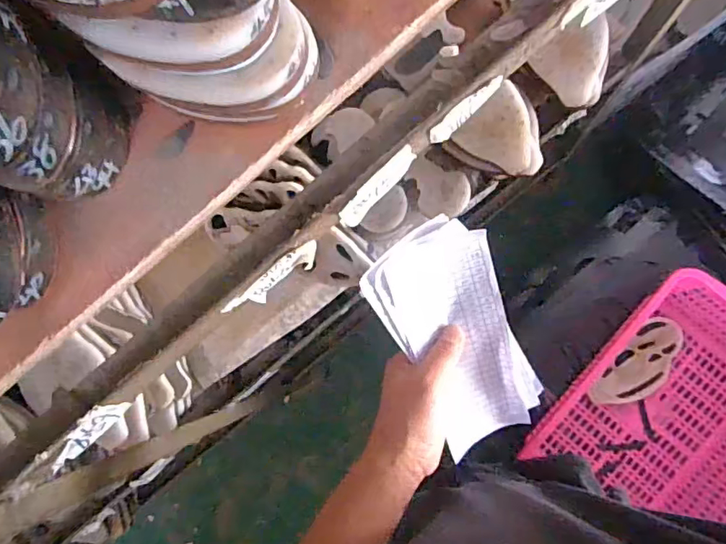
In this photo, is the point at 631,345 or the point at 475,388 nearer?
the point at 475,388

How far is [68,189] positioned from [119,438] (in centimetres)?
40.0

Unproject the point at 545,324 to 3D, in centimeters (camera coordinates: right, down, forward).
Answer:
(41.8, 12.0, 122.1)

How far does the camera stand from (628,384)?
1091 millimetres

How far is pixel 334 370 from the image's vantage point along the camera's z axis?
4.895 ft

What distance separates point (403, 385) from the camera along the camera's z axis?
17.65 inches

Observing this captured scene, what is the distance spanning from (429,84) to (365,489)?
0.325m

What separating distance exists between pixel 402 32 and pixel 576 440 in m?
0.988

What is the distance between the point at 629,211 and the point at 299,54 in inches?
42.13

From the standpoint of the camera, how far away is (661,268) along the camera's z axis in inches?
45.72

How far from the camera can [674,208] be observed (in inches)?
45.14

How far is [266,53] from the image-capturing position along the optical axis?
30.9cm

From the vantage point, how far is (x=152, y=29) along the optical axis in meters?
0.288

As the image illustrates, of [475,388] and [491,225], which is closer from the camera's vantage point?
[475,388]

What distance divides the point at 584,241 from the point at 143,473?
3.301 feet

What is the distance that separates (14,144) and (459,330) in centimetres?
35.2

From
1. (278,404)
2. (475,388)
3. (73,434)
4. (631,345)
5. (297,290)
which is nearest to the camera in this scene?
(73,434)

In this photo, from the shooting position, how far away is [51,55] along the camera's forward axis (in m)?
0.308

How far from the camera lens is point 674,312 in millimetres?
1064

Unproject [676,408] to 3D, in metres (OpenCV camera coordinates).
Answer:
(0.646, 0.282, 1.096)

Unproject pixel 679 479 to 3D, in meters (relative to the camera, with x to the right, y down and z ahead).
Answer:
(0.641, 0.420, 1.078)

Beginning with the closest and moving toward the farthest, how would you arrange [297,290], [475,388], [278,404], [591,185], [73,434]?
[73,434] < [475,388] < [297,290] < [591,185] < [278,404]

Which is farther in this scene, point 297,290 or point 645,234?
point 645,234
